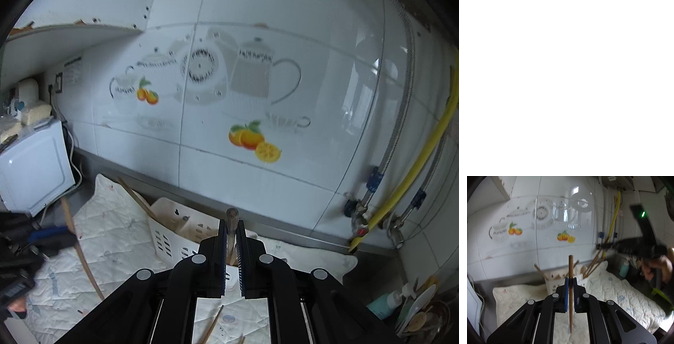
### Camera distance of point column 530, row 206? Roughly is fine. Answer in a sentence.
In camera coordinates, point column 530, row 206 has a depth of 25 centimeters.

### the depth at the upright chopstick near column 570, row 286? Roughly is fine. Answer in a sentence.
The camera sees the upright chopstick near column 570, row 286 at a depth of 12 centimeters.

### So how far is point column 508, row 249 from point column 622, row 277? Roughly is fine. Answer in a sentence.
The real-world distance between point column 508, row 249 and point column 622, row 277 is approximately 76 centimeters.

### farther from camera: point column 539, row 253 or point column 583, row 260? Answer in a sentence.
Of point column 539, row 253 and point column 583, row 260, the one sitting further away is point column 583, row 260.

